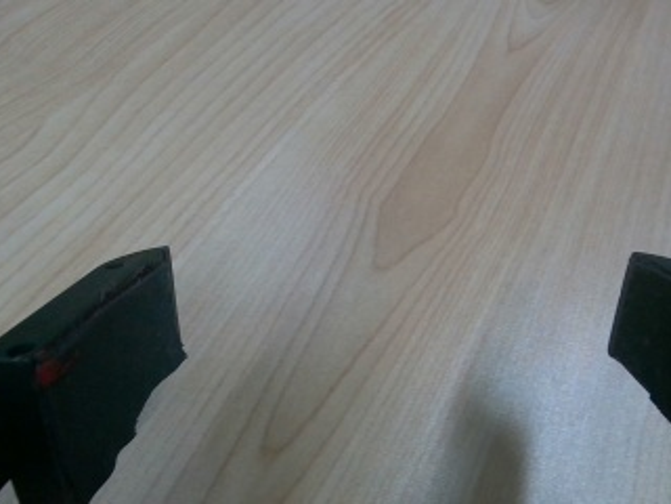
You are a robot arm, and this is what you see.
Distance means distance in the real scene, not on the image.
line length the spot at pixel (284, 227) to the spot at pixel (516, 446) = 8.9 centimeters
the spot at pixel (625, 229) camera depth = 14.7 centimeters
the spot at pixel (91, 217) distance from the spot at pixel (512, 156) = 14.4 centimeters
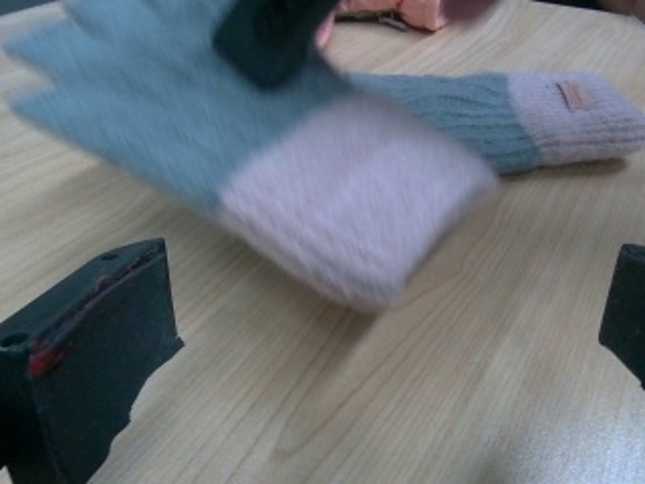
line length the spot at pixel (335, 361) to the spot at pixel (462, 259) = 6.5 centimeters
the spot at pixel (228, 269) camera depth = 17.1 centimeters
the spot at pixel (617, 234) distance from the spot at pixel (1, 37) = 47.3 centimeters
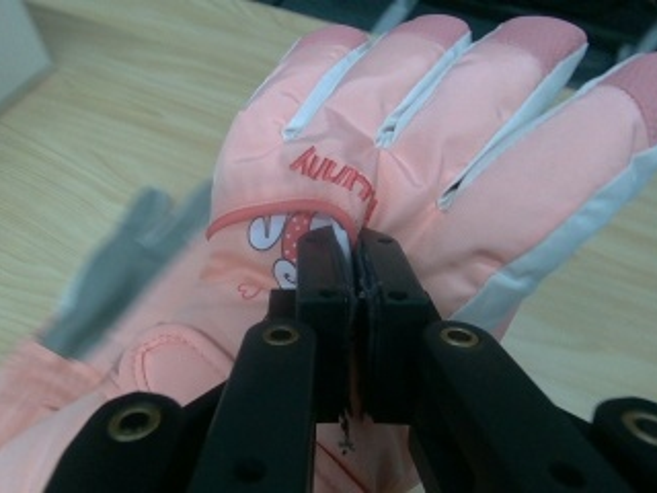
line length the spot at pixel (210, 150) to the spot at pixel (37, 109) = 15.3 centimeters
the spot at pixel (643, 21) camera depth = 158.8 centimeters
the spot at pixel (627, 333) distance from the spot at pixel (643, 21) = 177.7 centimeters
